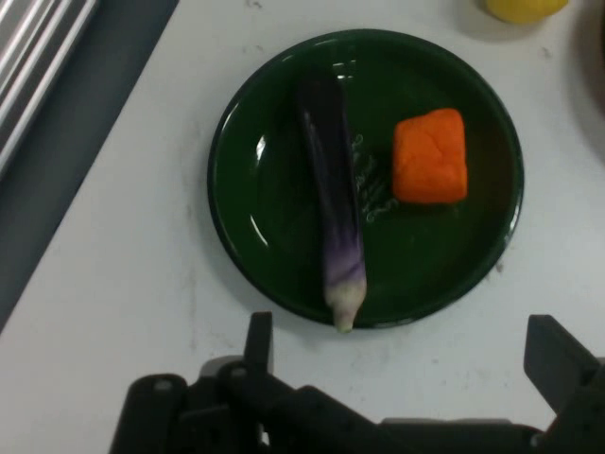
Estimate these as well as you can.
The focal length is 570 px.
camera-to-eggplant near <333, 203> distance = 38.3 cm
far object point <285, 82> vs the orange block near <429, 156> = point <285, 82>
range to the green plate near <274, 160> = 43.5 cm
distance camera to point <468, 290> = 37.8 cm
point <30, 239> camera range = 44.9 cm
